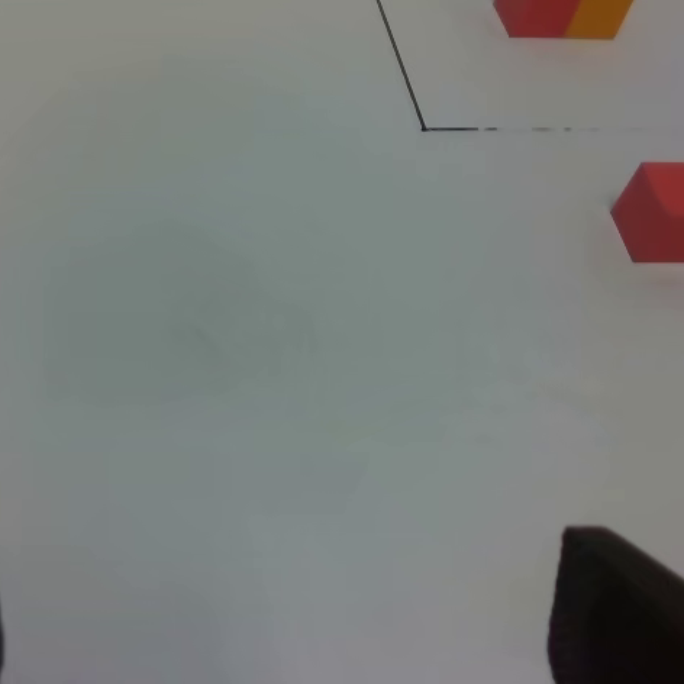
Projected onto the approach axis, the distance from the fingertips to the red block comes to 348 mm.
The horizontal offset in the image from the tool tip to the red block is 210 mm right.
